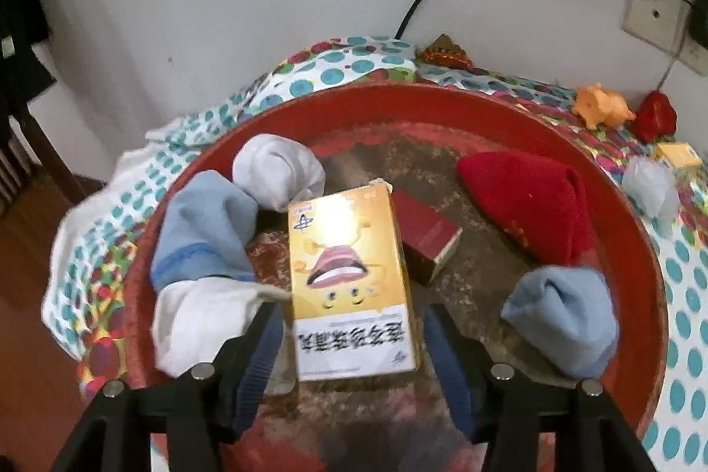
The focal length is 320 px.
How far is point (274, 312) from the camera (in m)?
0.109
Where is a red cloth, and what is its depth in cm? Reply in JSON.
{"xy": [532, 196], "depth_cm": 16.4}
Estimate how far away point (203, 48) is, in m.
0.458
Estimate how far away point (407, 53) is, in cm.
33.3
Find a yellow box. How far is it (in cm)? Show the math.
Pixel: (350, 285)
Edges: (292, 289), (406, 275)
Size in the image = sqrt((406 - 292)^2 + (289 - 275)^2) = 115 px
True size ≈ 5.1 cm
Distance = focal length * true size / size in the image = 320 * 5.1 / 115 = 14.2 cm
